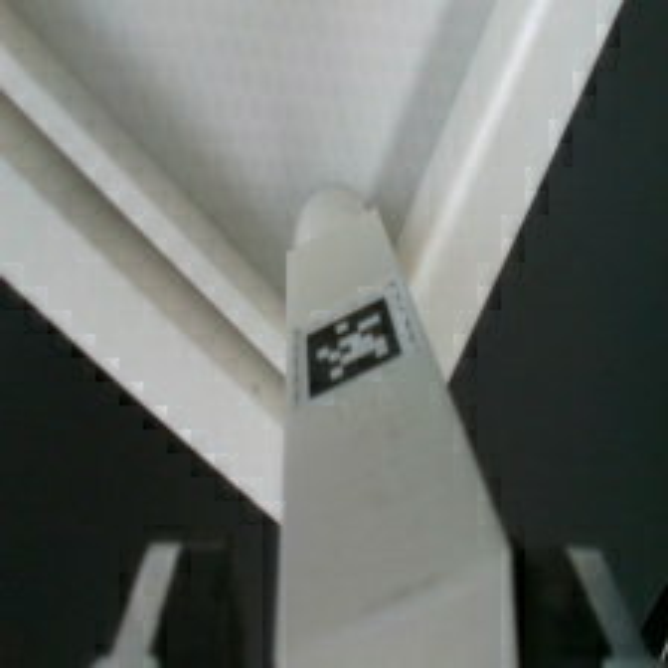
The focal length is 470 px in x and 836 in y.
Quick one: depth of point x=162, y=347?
Roughly 161 mm.

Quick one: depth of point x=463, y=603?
Roughly 67 mm.

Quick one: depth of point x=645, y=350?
Roughly 219 mm.

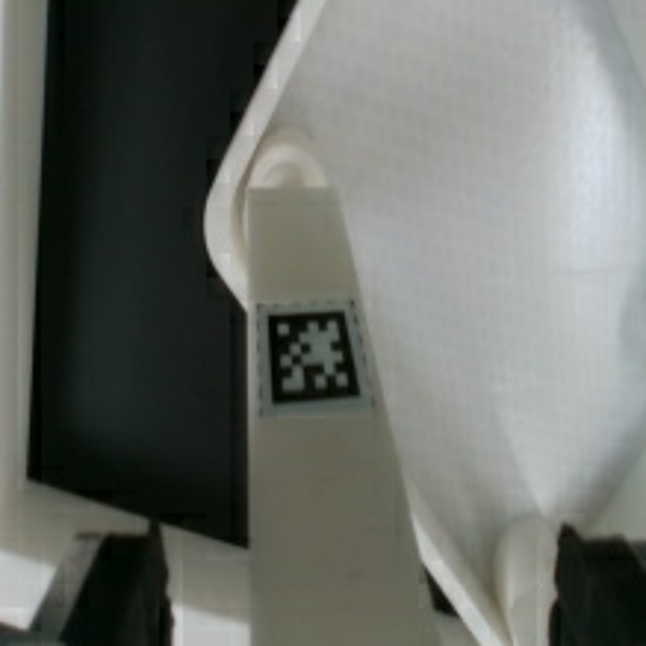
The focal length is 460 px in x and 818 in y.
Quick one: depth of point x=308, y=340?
Roughly 120 mm.

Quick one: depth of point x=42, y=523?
Roughly 213 mm.

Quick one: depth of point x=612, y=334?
Roughly 236 mm.

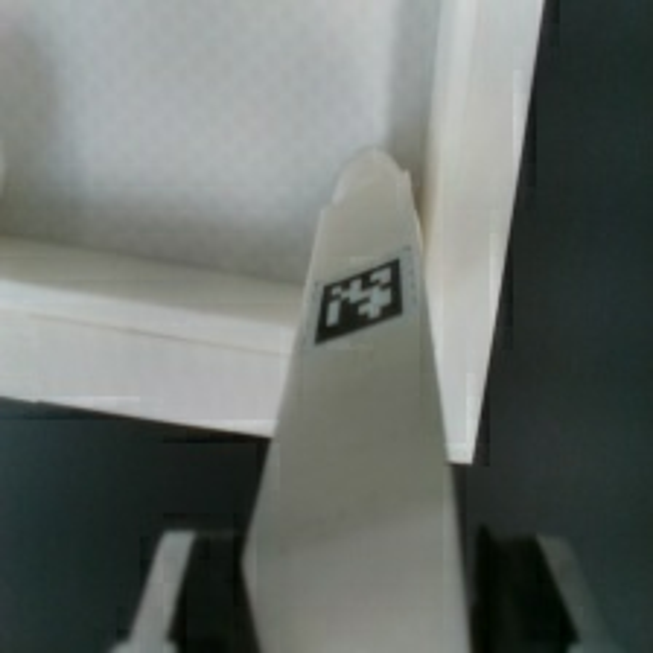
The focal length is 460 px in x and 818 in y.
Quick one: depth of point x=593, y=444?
Roughly 210 mm.

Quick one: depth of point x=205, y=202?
Roughly 185 mm.

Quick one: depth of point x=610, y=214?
Roughly 186 mm.

